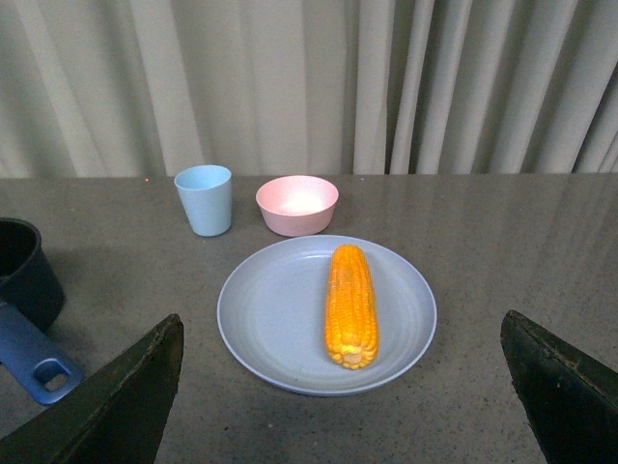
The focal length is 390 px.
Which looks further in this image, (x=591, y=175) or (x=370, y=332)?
(x=591, y=175)

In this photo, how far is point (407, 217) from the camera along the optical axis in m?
0.585

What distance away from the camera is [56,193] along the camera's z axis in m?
0.662

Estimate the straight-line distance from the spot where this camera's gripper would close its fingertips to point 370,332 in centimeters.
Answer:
25.2

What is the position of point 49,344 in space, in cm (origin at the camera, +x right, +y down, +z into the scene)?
(-18.7, 7.8, 27.5)

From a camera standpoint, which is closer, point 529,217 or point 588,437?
point 588,437

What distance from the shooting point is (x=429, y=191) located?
659mm

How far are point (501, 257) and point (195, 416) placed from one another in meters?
0.412

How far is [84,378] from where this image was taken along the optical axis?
252 millimetres

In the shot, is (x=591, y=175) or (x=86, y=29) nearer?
(x=86, y=29)

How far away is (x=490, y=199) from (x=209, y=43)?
1.719 ft

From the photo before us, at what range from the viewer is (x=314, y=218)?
1.721ft

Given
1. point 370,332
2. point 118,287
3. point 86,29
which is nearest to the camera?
point 370,332

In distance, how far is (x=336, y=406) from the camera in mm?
329

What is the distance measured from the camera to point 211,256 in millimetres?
510

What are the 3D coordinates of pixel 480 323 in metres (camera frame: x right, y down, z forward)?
(0.181, 0.092, 0.406)

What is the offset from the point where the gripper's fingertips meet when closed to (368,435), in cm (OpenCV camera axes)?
(4.0, 13.7, 20.7)

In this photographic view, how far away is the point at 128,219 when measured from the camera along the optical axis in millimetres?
590

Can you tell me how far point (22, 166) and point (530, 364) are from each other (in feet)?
2.885

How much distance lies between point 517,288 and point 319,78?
430 mm

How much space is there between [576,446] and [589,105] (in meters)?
0.733

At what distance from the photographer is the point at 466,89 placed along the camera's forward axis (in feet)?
2.104

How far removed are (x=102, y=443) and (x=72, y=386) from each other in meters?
0.219

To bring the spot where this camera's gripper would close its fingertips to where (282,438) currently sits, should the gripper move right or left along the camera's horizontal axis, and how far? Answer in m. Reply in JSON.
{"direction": "left", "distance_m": 0.029}

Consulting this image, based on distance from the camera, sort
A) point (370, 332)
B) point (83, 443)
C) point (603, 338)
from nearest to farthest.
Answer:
point (83, 443), point (370, 332), point (603, 338)

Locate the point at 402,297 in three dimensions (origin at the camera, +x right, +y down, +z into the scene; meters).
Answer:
(0.102, 0.066, 0.421)

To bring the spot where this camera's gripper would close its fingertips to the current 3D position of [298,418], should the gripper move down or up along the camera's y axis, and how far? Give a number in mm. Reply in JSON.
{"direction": "down", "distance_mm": 129}
